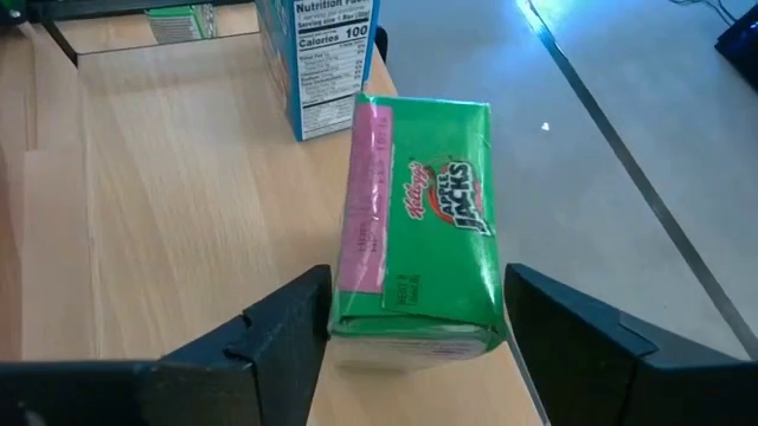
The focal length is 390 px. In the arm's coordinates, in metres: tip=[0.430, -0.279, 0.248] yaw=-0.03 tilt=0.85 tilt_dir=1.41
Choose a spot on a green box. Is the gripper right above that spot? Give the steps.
Green box: at (426, 213)
Where the gripper would land: (423, 279)
Gap right in the picture ≈ -0.003 m
Gap up in the picture ≈ 0.010 m
Picture right, in the arm's axes = (cos(yaw), sin(yaw)) = (cos(-0.03), sin(-0.03)) = (1.000, -0.030)
Picture up, in the arm's axes = (-sin(yaw), cos(yaw)) = (0.030, 1.000)
Move = gap right × picture right + gap up × picture up = -0.003 × (1.000, -0.030) + 0.010 × (0.030, 1.000) = (-0.003, 0.010) m
Target = tip + move = (0.430, -0.279) + (-0.003, 0.010) = (0.427, -0.269) m
Distance to move = √((-0.003)² + 0.010²) = 0.010 m
Lined up (within 0.02 m)? 0.010 < 0.02, so yes
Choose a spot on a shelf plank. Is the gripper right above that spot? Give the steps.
Shelf plank: at (178, 178)
Where the gripper would land: (423, 279)
Gap right in the picture ≈ -0.118 m
Gap up in the picture ≈ 0.087 m
Picture right, in the arm's axes = (cos(yaw), sin(yaw)) = (cos(-0.03), sin(-0.03)) = (1.000, -0.030)
Picture up, in the arm's axes = (-sin(yaw), cos(yaw)) = (0.030, 1.000)
Move = gap right × picture right + gap up × picture up = -0.118 × (1.000, -0.030) + 0.087 × (0.030, 1.000) = (-0.115, 0.091) m
Target = tip + move = (0.430, -0.279) + (-0.115, 0.091) = (0.315, -0.188) m
Distance to move = √((-0.115)² + 0.091²) = 0.147 m
Lined up (within 0.02 m)? 0.147 ≥ 0.02, so no
